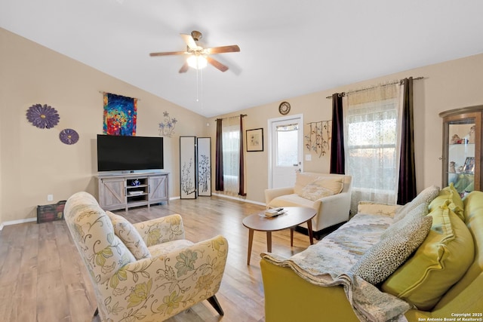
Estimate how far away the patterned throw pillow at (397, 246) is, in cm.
94.8
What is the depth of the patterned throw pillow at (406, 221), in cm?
135.2
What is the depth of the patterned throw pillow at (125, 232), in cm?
137.5
